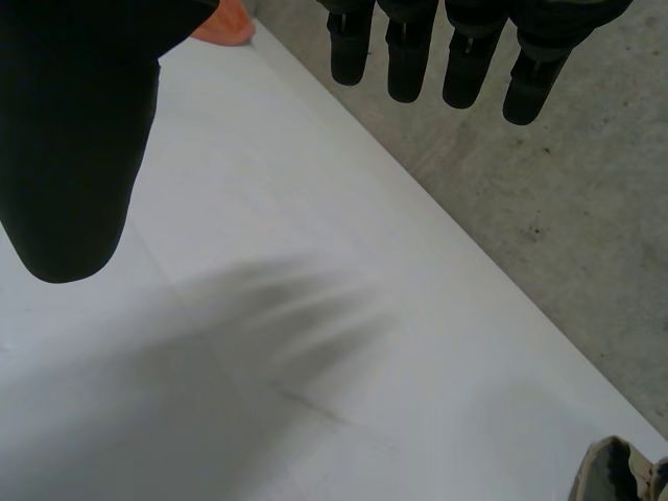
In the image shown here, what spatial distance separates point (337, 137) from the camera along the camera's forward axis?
575 millimetres

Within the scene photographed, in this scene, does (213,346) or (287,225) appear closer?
(213,346)

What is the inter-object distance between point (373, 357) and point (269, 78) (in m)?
0.452

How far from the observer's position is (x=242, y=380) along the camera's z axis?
0.205 metres

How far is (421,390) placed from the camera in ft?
0.905

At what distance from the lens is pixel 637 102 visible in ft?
1.692

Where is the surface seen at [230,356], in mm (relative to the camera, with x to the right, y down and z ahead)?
(-51, 56, 209)

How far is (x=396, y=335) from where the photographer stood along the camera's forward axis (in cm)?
30.4

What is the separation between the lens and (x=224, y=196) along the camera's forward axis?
299mm

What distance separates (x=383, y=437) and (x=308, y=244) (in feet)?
0.484

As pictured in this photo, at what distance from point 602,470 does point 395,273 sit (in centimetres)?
22.6

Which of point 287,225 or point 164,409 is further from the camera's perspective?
point 287,225

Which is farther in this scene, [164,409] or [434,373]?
[434,373]

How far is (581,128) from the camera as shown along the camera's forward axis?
21.84 inches

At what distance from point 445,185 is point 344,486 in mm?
546

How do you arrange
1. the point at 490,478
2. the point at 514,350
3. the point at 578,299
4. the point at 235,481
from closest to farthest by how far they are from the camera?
the point at 235,481
the point at 490,478
the point at 514,350
the point at 578,299

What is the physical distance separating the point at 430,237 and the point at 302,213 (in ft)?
0.718

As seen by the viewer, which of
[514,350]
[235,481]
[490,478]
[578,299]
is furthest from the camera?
[578,299]

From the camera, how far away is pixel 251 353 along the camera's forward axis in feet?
0.713

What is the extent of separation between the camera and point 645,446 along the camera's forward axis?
464 millimetres

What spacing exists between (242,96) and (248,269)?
0.931 feet

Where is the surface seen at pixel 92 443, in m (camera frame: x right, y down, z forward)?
(-0.091, 0.075, 0.156)

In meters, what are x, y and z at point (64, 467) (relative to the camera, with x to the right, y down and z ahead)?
(-0.096, 0.079, 0.147)
